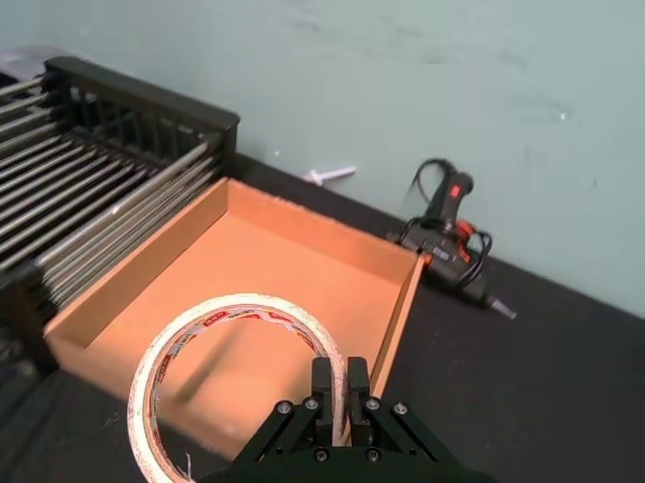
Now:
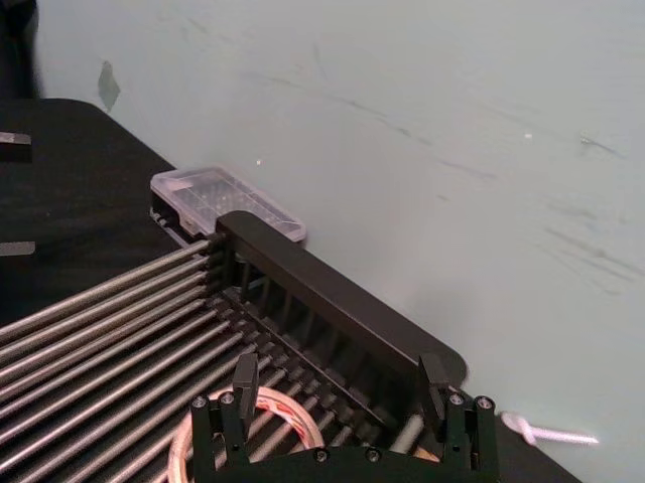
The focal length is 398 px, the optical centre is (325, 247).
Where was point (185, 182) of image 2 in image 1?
[17, 55]
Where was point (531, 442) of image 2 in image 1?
[320, 185]
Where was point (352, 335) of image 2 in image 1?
[161, 117]
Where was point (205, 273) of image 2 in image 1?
[48, 110]
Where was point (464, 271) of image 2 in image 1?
[249, 73]
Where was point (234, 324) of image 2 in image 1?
[86, 147]
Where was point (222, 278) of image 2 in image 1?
[67, 117]
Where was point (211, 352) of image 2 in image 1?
[69, 163]
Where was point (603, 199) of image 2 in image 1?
out of view
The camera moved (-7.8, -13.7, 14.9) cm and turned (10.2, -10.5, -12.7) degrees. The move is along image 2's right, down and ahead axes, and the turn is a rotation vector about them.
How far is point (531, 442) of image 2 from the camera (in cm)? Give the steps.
Same point in image 1: (320, 185)
Lens distortion: small
Without the rotation = (320, 185) rotated by (-10.2, 10.5, 12.7) degrees = (399, 264)
Parallax in y = 264 - 442 = -178 px
Pixels from centre = 264 - 247 = 17 px
Depth = (focal length * move down - pixels from centre * move ahead) / parallax = (398 * (-13.7) - 17 * 14.9) / (-178) = (-5452.6 - 253.3) / (-178) = -5705.9 / (-178) = 32.1 cm
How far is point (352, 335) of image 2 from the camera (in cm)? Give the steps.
Same point in image 1: (161, 117)
Lens distortion: small
Without the rotation = (161, 117) rotated by (-10.2, 10.5, 12.7) degrees = (268, 174)
Parallax in y = 174 - 335 = -161 px
Pixels from centre = 174 - 247 = -73 px
Depth = (focal length * move down - pixels from centre * move ahead) / parallax = (398 * (-13.7) - (-73) * 14.9) / (-161) = (-5452.6 - (-1087.7)) / (-161) = -4364.9 / (-161) = 27.1 cm
